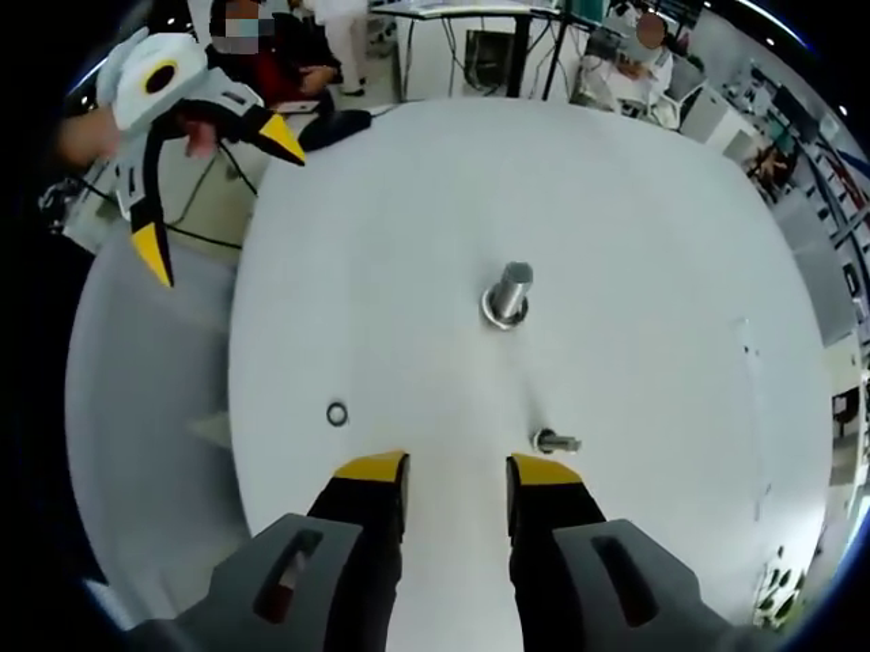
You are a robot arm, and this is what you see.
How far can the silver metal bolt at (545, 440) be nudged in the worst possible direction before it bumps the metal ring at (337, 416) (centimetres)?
13.5 cm
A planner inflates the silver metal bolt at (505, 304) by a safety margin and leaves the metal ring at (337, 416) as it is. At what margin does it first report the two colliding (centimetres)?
12.5 cm
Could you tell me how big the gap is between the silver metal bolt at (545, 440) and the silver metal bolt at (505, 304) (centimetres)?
7.7 cm
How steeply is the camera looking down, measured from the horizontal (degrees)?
70 deg
